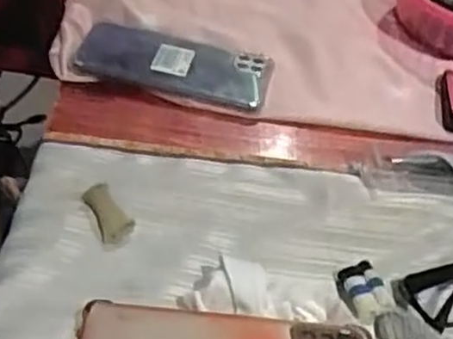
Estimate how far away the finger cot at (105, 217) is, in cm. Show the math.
Edges: (86, 190), (123, 239)
Physical span ~ 4.1 cm
Span in pixels = sqrt((123 - 86)**2 + (239 - 190)**2) = 61 px
Focal length ~ 680 px
Distance from the camera = focal length * physical span / span in pixels = 680 * 4.1 / 61 = 45.7 cm
